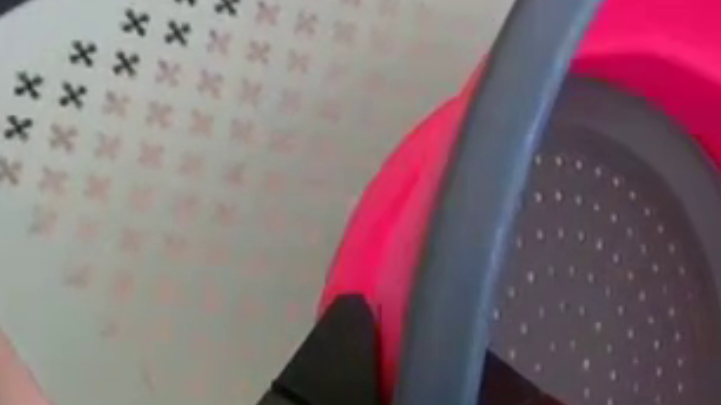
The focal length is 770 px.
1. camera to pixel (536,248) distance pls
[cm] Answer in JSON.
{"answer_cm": 16.9}
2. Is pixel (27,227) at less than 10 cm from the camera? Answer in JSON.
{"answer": false}
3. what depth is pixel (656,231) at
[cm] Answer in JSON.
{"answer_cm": 18.8}
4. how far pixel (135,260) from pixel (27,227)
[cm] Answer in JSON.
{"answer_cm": 2.8}
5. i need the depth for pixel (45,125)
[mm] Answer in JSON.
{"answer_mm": 189}
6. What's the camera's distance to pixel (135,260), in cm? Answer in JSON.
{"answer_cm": 19.5}
